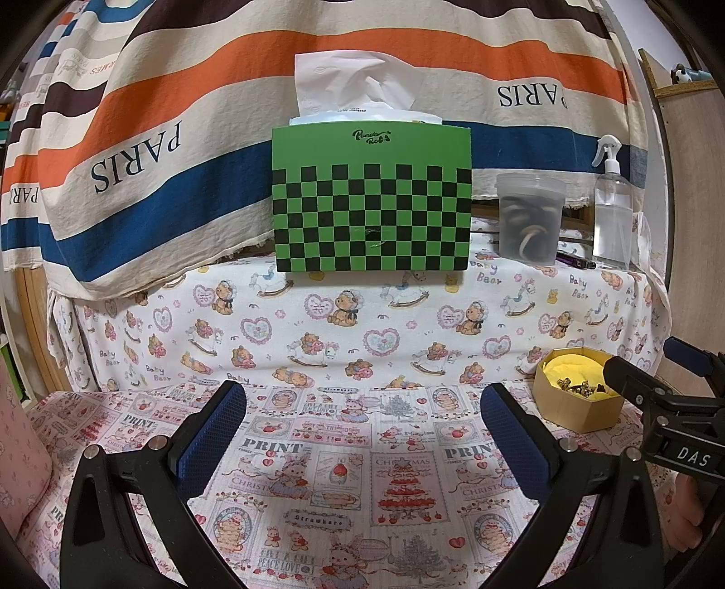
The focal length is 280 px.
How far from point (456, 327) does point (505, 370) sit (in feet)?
0.316

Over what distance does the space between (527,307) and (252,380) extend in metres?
0.333

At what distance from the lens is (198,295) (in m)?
0.274

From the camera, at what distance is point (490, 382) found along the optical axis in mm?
303

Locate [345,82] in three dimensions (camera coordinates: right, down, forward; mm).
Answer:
(-17, -239, 233)

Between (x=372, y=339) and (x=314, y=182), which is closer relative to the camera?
(x=314, y=182)

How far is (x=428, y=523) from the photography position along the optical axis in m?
0.140

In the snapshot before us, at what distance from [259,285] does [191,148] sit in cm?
16.6

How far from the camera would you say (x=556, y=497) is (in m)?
0.039

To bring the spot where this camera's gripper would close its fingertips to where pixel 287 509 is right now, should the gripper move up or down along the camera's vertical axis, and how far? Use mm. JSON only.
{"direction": "down", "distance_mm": 109}

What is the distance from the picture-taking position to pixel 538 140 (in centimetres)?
27.9

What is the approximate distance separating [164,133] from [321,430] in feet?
1.159

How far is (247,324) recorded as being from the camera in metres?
0.281

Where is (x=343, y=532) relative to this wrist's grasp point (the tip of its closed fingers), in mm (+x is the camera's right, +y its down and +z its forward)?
(-11, 115, 5)

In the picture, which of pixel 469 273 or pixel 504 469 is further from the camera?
pixel 469 273

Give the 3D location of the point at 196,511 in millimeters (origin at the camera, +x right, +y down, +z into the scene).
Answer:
(-120, 153, 134)

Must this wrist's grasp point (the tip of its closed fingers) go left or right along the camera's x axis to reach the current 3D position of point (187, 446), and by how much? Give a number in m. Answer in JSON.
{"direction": "left", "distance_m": 0.047}

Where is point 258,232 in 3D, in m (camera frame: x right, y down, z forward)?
(-0.118, -0.081, 0.299)

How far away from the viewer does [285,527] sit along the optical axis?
135 mm

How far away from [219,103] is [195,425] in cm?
29.2

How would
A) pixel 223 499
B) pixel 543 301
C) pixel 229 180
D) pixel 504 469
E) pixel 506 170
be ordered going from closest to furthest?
pixel 223 499 < pixel 504 469 < pixel 229 180 < pixel 543 301 < pixel 506 170

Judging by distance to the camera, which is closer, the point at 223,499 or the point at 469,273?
the point at 223,499

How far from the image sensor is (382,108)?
25.3cm

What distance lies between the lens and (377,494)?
0.168m

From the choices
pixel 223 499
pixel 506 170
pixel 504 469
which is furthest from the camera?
pixel 506 170

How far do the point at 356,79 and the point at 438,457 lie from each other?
38.1 cm

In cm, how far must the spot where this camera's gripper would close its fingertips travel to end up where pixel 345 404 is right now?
16.3
